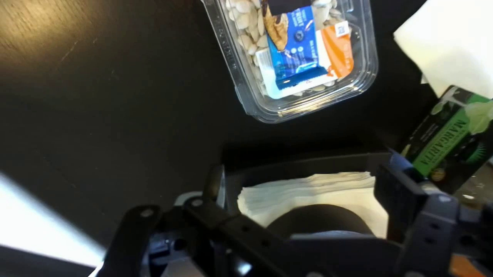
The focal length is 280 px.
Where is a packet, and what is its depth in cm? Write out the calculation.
Location: (288, 22)
Edges: (268, 45), (315, 33)
Apparent size = √((315 − 268)² + (45 − 33)²) = 49 px
Physical size ≈ 4.3 cm
Depth = focal length × physical size / apparent size = 280 × 4.3 / 49 = 24.6 cm
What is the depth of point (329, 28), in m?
0.263
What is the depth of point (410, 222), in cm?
12.8
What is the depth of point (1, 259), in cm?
42.9
